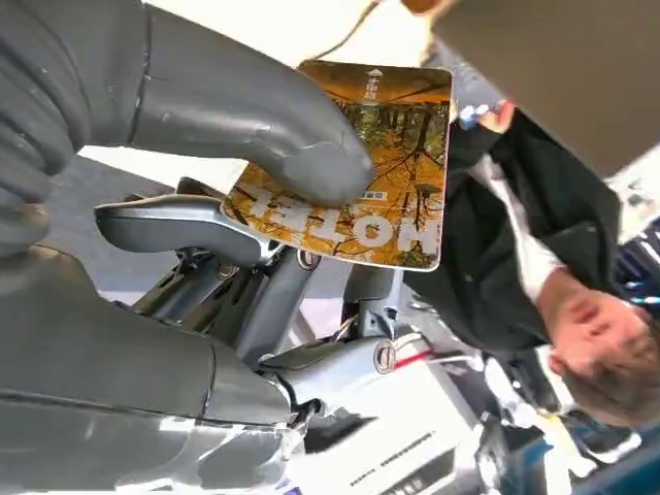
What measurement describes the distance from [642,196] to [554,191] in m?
2.30

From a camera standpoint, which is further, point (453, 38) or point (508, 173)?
point (508, 173)

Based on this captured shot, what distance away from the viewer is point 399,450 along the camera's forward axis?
4.23 m

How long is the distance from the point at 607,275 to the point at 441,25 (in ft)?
1.83

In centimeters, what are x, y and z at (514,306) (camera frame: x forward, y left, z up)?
(79.8, -33.8, -10.9)

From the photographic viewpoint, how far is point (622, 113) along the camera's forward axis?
0.29 metres

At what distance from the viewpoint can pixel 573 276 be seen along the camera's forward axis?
0.78 meters

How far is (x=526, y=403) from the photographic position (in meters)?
1.75

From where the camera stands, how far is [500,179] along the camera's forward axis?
85.6 cm

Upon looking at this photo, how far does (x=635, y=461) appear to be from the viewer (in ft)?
10.22

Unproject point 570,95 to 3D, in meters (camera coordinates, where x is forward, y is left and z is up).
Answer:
(0.322, -0.180, 0.114)

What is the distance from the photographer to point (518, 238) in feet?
2.68

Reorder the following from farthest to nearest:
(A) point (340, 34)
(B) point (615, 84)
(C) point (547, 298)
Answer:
1. (C) point (547, 298)
2. (A) point (340, 34)
3. (B) point (615, 84)

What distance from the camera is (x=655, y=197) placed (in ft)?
8.28

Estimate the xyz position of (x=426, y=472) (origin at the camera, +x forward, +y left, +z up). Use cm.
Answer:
(415.9, -91.9, -214.4)

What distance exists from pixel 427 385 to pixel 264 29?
4.70m

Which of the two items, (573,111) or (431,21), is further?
(431,21)

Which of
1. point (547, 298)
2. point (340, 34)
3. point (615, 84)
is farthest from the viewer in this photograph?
point (547, 298)

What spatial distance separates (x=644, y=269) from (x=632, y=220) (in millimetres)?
3108

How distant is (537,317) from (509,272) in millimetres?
93

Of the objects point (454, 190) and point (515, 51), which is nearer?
point (515, 51)

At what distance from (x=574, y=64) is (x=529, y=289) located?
0.54 m

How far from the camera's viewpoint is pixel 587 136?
0.30 metres
